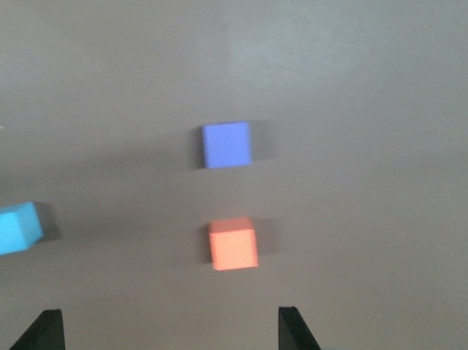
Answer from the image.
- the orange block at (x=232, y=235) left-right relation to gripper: Right.
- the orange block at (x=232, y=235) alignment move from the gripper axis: Right by 2.7 in, down by 2.5 in.
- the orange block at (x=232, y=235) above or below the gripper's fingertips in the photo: Above.
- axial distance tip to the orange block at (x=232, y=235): 14.6 in.
